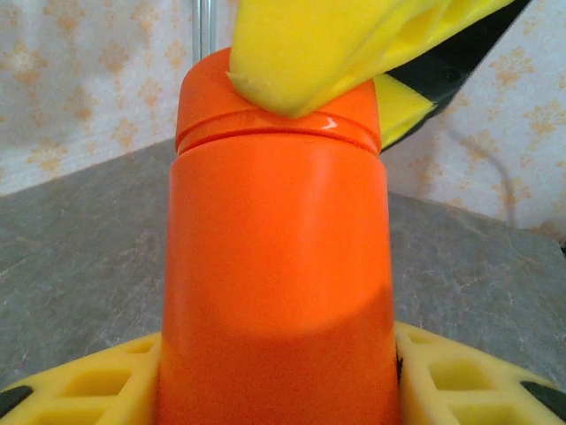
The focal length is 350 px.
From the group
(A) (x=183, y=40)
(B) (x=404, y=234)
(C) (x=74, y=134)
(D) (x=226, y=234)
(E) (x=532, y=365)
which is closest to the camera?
(D) (x=226, y=234)

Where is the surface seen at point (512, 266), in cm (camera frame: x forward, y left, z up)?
(44.9, -30.4, -7.0)

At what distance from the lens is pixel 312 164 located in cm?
6.1

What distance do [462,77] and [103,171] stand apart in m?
0.567

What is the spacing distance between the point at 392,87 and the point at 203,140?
0.238 feet

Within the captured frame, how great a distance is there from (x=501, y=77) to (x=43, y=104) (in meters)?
0.673

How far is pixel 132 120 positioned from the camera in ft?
2.065

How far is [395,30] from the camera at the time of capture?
0.059 meters

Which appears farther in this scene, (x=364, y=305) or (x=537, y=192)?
(x=537, y=192)

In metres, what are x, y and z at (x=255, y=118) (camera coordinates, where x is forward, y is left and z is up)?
(0.064, 0.004, 0.017)

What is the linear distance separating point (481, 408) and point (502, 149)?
24.43 inches

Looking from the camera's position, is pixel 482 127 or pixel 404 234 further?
pixel 482 127

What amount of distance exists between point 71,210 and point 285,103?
0.480m

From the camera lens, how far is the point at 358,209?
65 millimetres

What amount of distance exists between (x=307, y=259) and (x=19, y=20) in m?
0.552

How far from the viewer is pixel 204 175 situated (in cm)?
6.4

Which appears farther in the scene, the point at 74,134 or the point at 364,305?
the point at 74,134

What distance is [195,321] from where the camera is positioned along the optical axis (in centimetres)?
6.1

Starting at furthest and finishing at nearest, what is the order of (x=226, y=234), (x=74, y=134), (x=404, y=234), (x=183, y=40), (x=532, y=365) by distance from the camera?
1. (x=183, y=40)
2. (x=74, y=134)
3. (x=404, y=234)
4. (x=532, y=365)
5. (x=226, y=234)

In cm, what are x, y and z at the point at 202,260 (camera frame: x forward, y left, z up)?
(6.2, 1.3, -0.8)

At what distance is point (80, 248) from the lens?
15.34 inches

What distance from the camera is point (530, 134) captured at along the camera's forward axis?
53.6 centimetres

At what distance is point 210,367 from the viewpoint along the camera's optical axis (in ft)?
0.194
